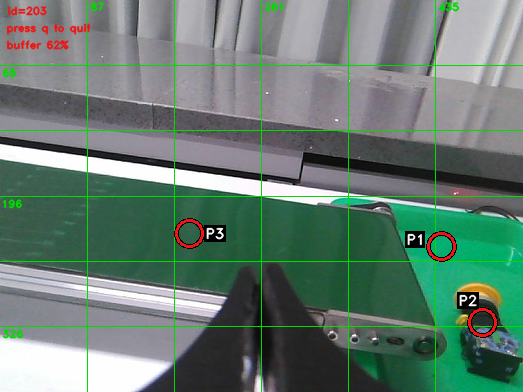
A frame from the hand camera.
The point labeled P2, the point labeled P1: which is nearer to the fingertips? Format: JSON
{"value": "point labeled P2"}
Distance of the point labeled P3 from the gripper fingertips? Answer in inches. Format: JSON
{"value_in": 9.1}
